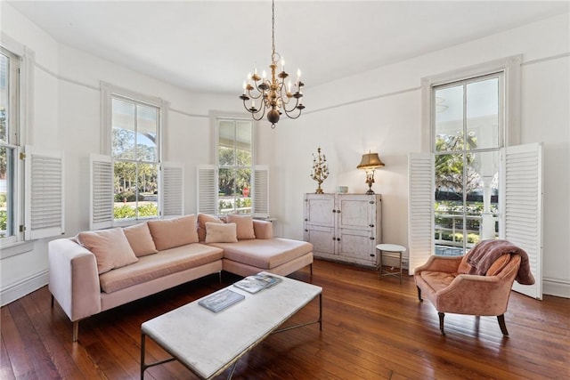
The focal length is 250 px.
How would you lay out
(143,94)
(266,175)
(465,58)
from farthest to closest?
(266,175), (143,94), (465,58)

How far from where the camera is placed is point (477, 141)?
358 centimetres

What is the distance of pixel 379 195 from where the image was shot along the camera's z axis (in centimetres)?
408

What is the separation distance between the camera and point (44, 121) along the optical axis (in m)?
3.22

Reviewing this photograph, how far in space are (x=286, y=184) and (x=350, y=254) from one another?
203 cm

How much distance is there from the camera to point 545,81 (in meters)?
3.06

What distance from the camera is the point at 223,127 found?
531cm

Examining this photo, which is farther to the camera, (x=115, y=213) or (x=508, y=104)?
(x=115, y=213)

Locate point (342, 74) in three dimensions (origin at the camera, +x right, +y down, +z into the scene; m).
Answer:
(1.02, -2.05, 4.46)

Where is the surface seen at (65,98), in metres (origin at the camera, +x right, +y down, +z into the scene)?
(-3.06, -1.28, 3.50)

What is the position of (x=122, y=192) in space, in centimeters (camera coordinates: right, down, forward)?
(-267, 4, 412)

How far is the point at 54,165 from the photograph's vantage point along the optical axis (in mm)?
3219

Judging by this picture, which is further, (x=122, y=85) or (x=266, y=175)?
(x=266, y=175)

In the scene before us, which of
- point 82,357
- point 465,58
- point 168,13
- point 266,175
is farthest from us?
point 266,175

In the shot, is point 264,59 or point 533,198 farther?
point 264,59

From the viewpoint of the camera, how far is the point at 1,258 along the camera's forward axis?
8.95 feet

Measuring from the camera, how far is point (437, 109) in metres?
3.84

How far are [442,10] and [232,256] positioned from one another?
3897 millimetres

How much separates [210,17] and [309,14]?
3.76ft

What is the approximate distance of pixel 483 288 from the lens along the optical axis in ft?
7.07

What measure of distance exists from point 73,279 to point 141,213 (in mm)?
2309

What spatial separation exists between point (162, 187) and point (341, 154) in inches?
132

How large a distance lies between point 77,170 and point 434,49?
5.48 meters
